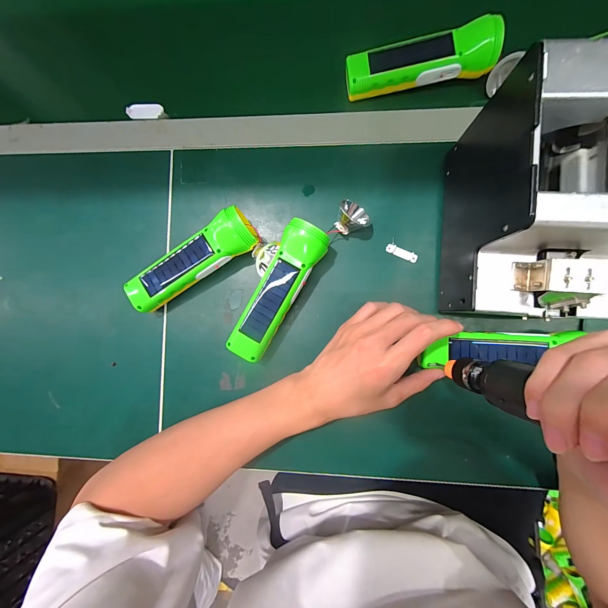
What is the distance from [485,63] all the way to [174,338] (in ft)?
1.576

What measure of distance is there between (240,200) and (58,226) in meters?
0.241

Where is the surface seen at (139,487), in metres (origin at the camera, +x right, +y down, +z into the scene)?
(-0.155, 0.174, 0.257)

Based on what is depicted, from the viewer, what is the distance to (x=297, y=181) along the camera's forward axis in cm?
33.9

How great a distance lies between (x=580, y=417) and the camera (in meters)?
0.130

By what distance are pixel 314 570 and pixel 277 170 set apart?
436 mm

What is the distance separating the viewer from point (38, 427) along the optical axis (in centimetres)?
34.9

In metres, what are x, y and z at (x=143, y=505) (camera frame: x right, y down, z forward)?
(-0.154, 0.193, 0.260)

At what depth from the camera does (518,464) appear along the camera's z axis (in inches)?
11.62

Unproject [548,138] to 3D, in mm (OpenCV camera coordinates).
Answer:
(207, -140, 230)

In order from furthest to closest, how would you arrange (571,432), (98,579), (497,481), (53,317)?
(53,317) > (497,481) > (98,579) > (571,432)

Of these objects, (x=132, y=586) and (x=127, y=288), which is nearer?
(x=132, y=586)

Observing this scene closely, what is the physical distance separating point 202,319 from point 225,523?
1.096 meters

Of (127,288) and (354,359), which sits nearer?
(354,359)

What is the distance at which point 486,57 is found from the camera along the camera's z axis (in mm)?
296

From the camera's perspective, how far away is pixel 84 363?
358 mm

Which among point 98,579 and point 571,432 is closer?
point 571,432

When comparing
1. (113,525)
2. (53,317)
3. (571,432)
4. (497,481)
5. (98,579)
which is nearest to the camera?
(571,432)

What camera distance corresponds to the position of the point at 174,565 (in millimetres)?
255

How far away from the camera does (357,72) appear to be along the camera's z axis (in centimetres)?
31.4

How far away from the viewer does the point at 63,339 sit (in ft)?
1.146

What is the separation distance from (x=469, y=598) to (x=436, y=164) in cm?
47.2

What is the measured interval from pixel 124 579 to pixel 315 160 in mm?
445
